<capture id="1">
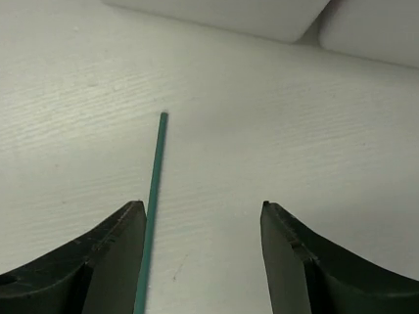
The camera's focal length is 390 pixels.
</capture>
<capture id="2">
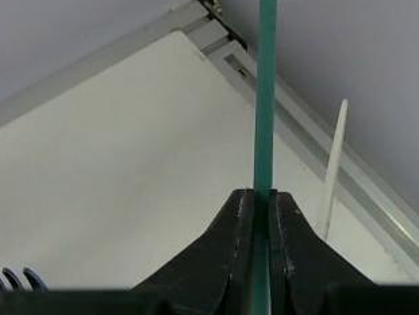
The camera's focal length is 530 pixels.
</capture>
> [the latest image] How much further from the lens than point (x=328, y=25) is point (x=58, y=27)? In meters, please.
0.059
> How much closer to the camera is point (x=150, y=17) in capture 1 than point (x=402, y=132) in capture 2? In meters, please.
0.084
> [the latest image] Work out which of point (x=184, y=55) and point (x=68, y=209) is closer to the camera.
point (x=68, y=209)
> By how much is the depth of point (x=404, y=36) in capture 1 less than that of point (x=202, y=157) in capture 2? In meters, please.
0.173
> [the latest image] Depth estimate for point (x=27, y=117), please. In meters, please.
0.392
